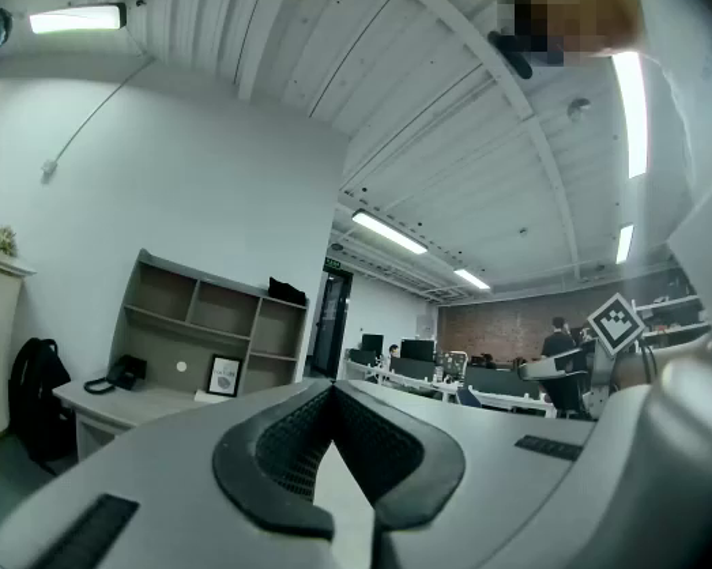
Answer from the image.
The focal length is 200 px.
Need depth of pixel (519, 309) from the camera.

It's about 4.08 metres away.

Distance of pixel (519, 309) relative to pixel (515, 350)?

That's roughly 0.91 metres.

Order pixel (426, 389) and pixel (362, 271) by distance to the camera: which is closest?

Pixel (426, 389) sits closer.

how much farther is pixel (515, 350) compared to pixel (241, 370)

Looks like 2.99 metres.

